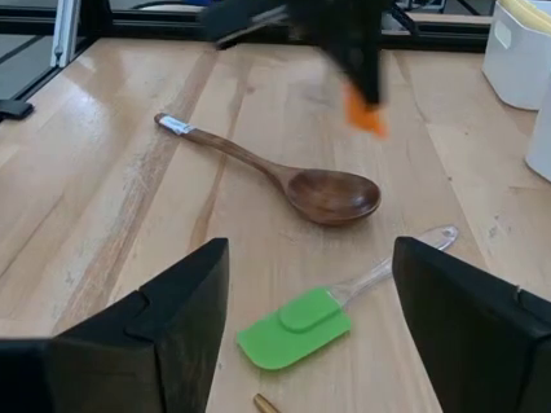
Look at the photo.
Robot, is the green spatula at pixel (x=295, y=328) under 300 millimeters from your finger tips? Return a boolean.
True
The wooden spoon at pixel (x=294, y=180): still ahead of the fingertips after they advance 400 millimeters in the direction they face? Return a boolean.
False
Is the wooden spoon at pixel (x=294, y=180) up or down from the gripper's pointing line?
Down
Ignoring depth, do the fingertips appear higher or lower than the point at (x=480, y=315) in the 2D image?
Higher
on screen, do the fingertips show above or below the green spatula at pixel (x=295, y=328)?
Above
